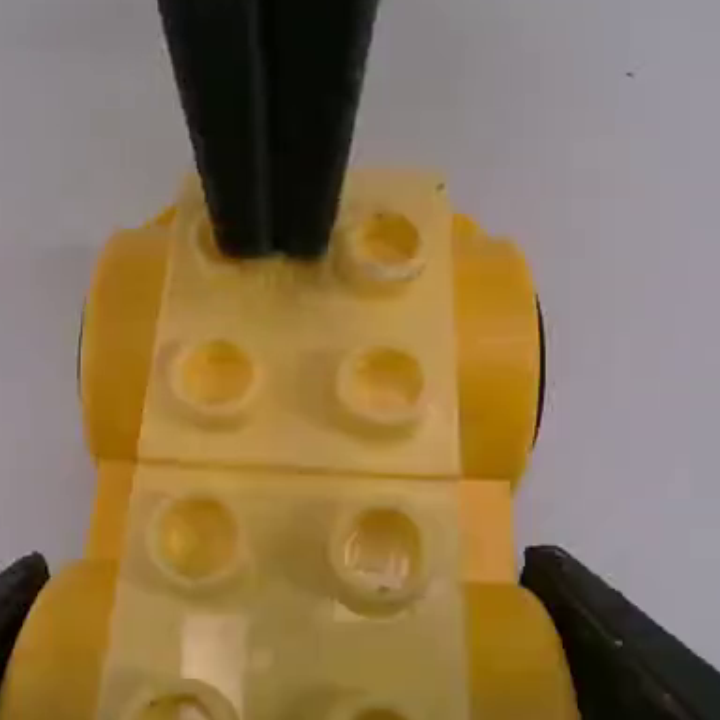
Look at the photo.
Quick one: fingertip distance to the block at pixel 317,366? Answer in mm.
The gap is 37 millimeters.

